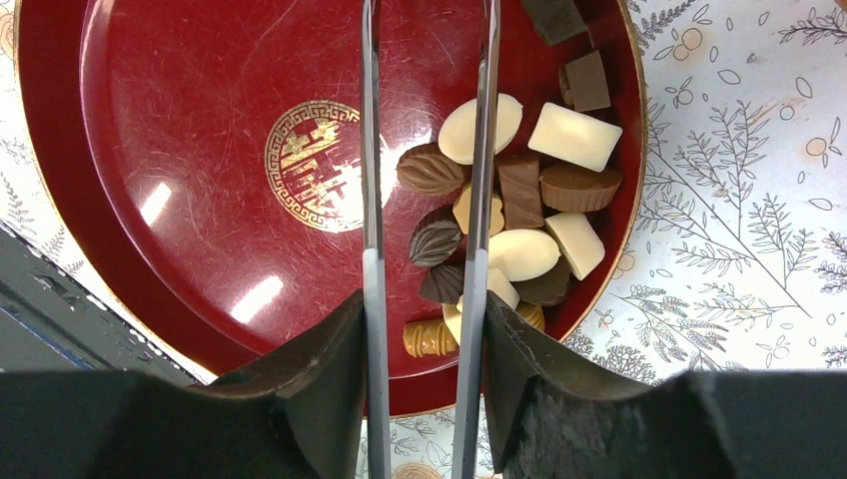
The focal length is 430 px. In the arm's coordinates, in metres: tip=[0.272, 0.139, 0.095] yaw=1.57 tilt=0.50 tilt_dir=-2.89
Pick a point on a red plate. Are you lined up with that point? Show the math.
Red plate: at (200, 120)
Where the gripper would land: (446, 224)
Gap right in the picture: about -0.133 m
Gap up in the picture: about 0.049 m
Picture right, in the arm's axes = (cos(yaw), sin(yaw)) = (cos(1.57), sin(1.57)) = (0.001, 1.000)
Picture up, in the arm's axes = (-sin(yaw), cos(yaw)) = (-1.000, 0.001)
Move = gap right * picture right + gap up * picture up = -0.133 * (0.001, 1.000) + 0.049 * (-1.000, 0.001) = (-0.049, -0.133) m
New position = tip + move = (0.272, 0.139) + (-0.049, -0.133) = (0.223, 0.006) m
Distance to move = sqrt((-0.049)^2 + (-0.133)^2) = 0.142 m
Lined up (within 0.02 m)? 0.142 >= 0.02, so no
